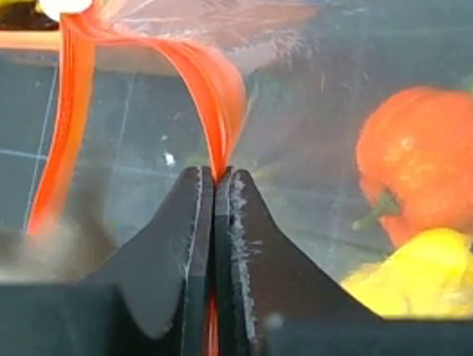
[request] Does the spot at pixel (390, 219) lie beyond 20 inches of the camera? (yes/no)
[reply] no
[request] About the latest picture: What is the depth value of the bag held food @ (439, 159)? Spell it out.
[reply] fourteen inches
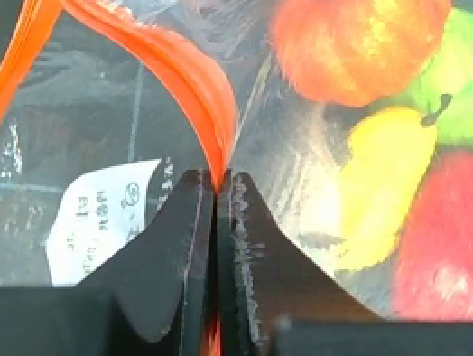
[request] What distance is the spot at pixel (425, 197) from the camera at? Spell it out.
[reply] fourteen inches
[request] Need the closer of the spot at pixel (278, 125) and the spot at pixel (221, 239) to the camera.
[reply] the spot at pixel (221, 239)
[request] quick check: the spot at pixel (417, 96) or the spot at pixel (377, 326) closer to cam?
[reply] the spot at pixel (377, 326)
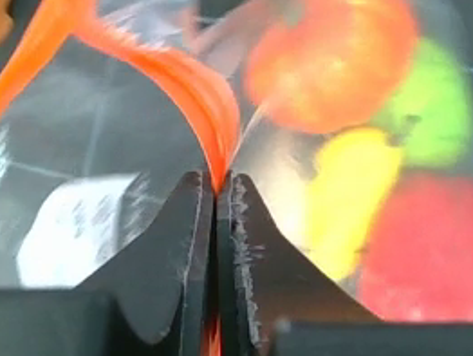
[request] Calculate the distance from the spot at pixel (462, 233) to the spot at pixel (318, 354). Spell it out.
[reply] fourteen inches
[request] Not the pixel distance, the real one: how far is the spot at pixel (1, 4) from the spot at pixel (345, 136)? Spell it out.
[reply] eight inches
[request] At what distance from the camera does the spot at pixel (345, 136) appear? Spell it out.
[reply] thirteen inches
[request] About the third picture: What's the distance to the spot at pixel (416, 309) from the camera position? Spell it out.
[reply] fourteen inches
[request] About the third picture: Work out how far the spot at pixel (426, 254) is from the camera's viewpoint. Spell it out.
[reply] fourteen inches
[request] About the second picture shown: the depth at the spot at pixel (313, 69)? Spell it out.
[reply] thirteen inches
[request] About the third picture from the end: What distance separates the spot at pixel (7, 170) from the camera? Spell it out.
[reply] twenty-six inches
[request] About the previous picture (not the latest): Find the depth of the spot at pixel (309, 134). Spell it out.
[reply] thirteen inches
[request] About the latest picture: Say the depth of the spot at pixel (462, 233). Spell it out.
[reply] fourteen inches
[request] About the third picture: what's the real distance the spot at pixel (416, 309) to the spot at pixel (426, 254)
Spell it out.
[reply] one inch
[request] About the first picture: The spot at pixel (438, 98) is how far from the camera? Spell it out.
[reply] fourteen inches
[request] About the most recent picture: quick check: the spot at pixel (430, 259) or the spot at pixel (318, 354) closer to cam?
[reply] the spot at pixel (318, 354)
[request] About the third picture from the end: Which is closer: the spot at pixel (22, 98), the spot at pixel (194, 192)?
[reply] the spot at pixel (194, 192)
